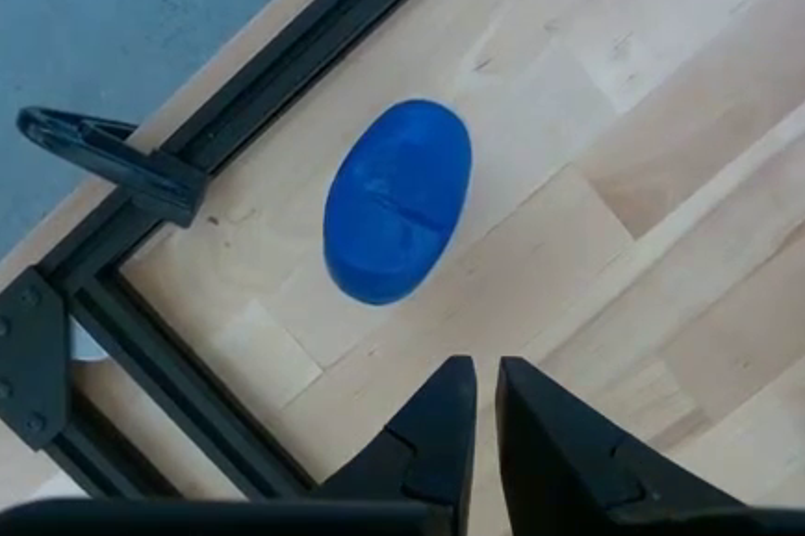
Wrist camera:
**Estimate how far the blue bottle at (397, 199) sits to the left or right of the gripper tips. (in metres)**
0.021 m to the left

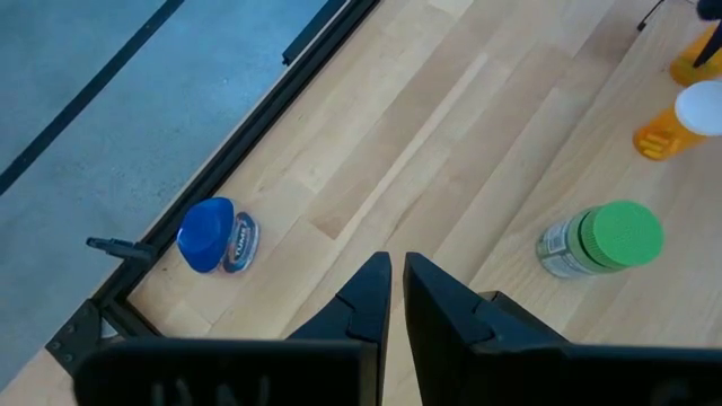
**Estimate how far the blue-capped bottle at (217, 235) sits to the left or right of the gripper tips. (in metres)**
0.140 m to the left

